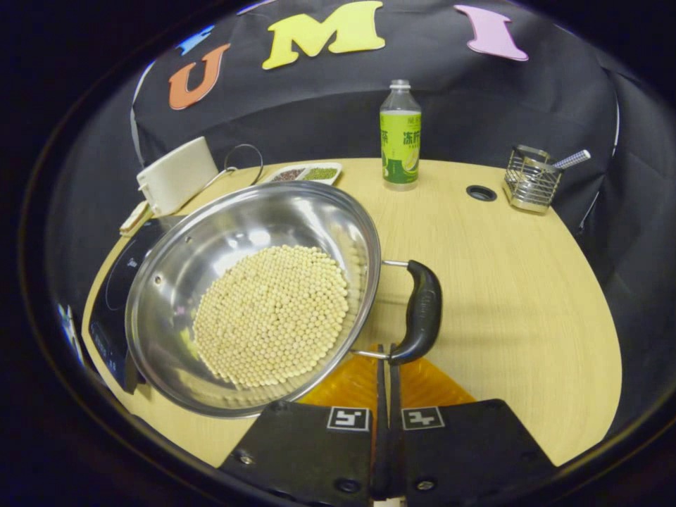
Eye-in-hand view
**Question:** Estimate, in the real 3D scene, the distance from the spot at pixel (448,225) to the spot at pixel (542,195). (in centimeters)
**Answer:** 17.8 centimetres

**Question:** What distance is the spot at pixel (542,195) from the camera at, in centimeters?
**Answer:** 23.2 centimetres

**Question:** Estimate the camera's range to the spot at pixel (563,203). (in centimeters)
**Answer:** 42.0 centimetres

**Question:** what depth is the spot at pixel (323,411) at
(in centimeters)
**Answer:** 6.5 centimetres

**Question:** Not the pixel distance, the real one: how far is the spot at pixel (323,411) from the spot at pixel (563,203), in centimeters?
**Answer:** 81.5 centimetres

**Question:** In this picture, how far from the camera is the spot at pixel (255,364), in centimeters?
**Answer:** 16.7 centimetres

**Question:** Which object lies further away from the lens, the spot at pixel (441,411) or the spot at pixel (506,325)?
**Answer:** the spot at pixel (506,325)

**Question:** How much distance separates the camera from the spot at pixel (448,225), in centimeters?
**Answer:** 27.2 centimetres

